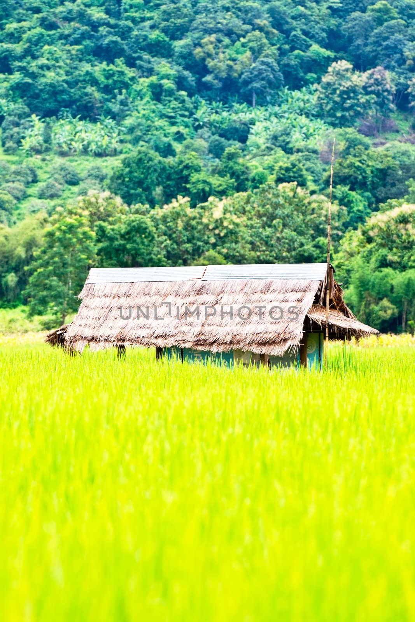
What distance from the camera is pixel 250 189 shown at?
42.1 metres

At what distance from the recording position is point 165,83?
63.1m

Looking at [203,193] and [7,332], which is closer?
[7,332]

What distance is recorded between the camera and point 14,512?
8.59 feet

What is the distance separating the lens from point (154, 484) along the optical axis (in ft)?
10.1

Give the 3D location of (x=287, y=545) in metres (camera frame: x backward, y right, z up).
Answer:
(-2.27, 0.23, -0.69)

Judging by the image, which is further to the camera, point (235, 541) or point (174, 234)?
point (174, 234)

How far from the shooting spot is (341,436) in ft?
14.0

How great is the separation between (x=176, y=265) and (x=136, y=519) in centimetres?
2815

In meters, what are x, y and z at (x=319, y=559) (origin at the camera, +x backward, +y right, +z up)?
(-2.11, 0.31, -0.68)

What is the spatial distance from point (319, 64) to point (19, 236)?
4533 cm

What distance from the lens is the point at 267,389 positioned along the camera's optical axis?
22.7 ft

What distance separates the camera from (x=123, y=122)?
59000mm

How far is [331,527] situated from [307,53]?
7370cm

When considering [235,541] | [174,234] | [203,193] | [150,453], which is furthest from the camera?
[203,193]

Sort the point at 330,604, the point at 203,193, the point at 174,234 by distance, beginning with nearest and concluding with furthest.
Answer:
the point at 330,604
the point at 174,234
the point at 203,193

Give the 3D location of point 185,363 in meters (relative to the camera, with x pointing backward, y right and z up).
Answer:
(-9.77, -0.27, -0.67)

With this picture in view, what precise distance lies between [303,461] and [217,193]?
127 feet

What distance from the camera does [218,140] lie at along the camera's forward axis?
178 ft

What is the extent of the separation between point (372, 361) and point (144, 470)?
8791 millimetres

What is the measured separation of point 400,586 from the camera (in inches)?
78.9

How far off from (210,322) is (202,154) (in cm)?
4138

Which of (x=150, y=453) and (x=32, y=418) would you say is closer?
(x=150, y=453)
